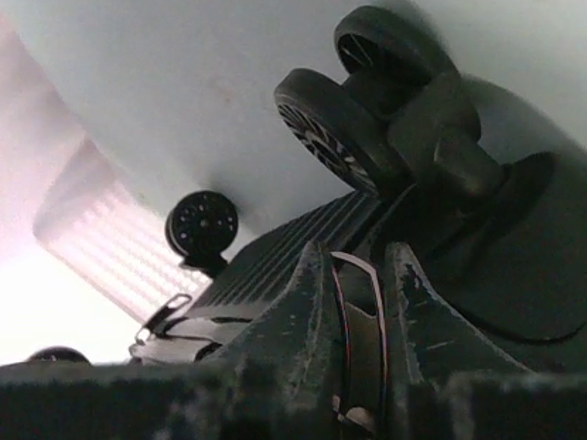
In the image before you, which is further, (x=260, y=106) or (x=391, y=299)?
(x=260, y=106)

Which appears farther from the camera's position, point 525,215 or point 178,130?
point 178,130

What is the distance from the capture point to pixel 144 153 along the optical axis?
0.56m

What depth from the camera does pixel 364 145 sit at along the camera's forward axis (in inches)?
7.27

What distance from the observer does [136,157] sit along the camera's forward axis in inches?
23.13

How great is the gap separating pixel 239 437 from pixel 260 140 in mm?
319

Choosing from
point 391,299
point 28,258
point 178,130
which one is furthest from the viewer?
point 28,258

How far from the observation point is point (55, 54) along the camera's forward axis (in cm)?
50.0

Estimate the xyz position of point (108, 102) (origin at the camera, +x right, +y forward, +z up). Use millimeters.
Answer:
(-147, 504, 95)

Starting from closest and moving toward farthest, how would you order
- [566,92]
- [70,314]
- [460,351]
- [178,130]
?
[460,351], [566,92], [178,130], [70,314]

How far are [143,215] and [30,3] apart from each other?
0.32m

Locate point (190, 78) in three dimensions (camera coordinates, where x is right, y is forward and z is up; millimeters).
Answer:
(-59, 354, 82)

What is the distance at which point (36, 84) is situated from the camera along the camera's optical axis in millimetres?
592

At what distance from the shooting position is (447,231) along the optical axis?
186mm

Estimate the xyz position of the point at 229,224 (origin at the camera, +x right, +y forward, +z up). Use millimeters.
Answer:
(-47, 475, -3)

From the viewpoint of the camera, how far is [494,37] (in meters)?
0.17

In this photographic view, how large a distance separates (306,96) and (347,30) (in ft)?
0.09

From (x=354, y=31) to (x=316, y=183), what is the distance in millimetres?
157

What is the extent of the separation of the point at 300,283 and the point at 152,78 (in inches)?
12.45

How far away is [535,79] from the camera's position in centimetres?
17.7

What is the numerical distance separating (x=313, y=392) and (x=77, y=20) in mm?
396

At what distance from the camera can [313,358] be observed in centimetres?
7.9

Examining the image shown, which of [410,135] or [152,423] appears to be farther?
[410,135]
